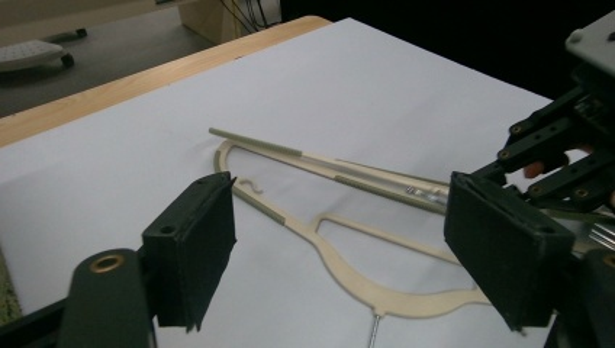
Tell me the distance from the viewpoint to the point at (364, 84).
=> 0.468 metres.
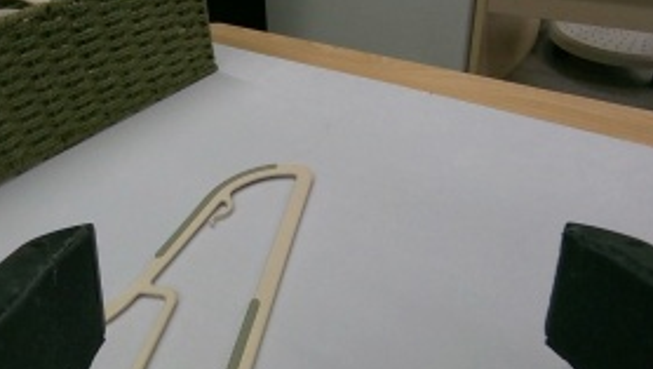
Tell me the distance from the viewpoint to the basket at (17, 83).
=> 0.388 metres.
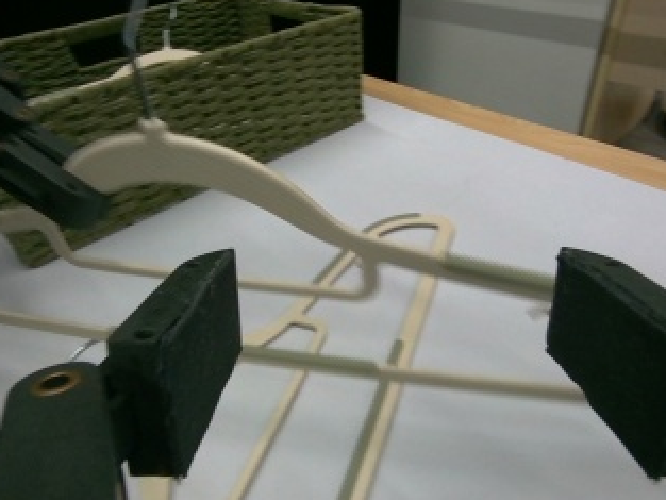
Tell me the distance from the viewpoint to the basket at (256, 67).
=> 0.432 metres.
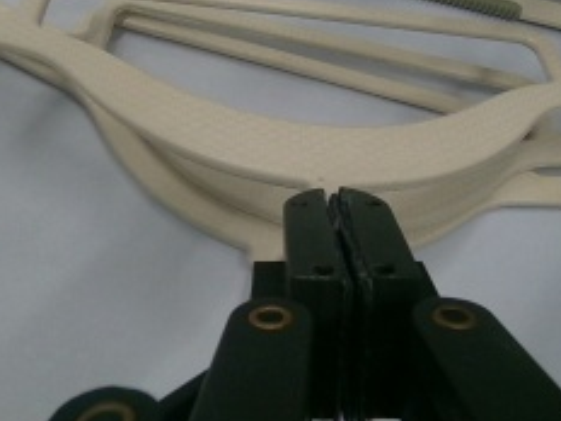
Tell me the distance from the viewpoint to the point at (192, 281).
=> 0.146 metres.
